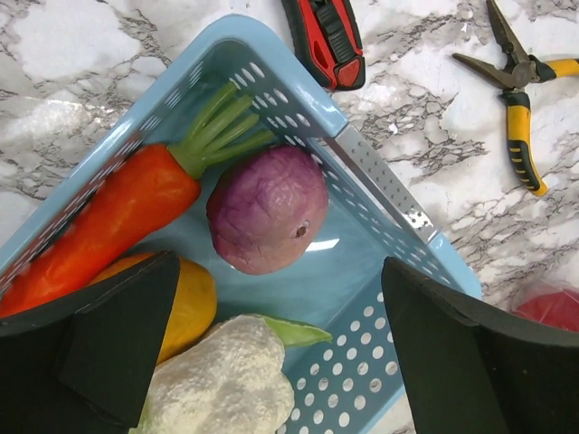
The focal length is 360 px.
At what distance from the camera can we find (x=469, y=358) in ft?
0.25

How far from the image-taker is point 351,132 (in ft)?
0.51

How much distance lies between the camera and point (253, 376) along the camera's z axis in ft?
0.65

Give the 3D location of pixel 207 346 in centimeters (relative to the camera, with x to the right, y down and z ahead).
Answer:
(-4.6, 6.9, 19.3)

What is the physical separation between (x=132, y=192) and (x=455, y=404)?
16.2 cm

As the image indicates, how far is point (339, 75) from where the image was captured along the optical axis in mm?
214

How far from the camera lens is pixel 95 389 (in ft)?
0.30

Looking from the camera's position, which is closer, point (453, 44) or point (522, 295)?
point (453, 44)

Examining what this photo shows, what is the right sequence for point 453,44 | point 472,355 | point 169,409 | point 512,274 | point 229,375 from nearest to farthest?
point 472,355 < point 169,409 < point 229,375 < point 453,44 < point 512,274

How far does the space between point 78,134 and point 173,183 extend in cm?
6.6

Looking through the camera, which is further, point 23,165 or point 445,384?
point 23,165

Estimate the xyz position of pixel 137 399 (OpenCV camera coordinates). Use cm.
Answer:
(-5.1, 5.9, 11.6)

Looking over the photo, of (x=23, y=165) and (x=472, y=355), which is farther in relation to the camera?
(x=23, y=165)

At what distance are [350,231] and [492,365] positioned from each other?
199 mm

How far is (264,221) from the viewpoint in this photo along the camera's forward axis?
173 millimetres

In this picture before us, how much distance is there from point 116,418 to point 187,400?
0.08 metres

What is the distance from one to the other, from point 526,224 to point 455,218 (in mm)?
85

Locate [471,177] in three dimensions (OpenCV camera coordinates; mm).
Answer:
(147, -36, 288)

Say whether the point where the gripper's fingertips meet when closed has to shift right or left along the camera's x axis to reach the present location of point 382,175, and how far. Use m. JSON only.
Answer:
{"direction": "right", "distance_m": 0.049}

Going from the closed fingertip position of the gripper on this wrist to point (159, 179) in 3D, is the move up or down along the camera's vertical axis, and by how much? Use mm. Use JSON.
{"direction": "up", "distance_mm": 40}

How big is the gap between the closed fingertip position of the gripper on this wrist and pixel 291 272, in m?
0.11

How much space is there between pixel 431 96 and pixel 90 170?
22.8 centimetres

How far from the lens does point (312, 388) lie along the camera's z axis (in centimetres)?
25.6

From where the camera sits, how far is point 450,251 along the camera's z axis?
0.19 meters

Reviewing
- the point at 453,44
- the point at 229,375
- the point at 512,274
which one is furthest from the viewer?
the point at 512,274

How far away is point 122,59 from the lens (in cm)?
19.3

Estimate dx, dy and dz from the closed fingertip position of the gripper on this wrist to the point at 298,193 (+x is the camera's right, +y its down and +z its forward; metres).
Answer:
(0.009, -0.032, 0.029)
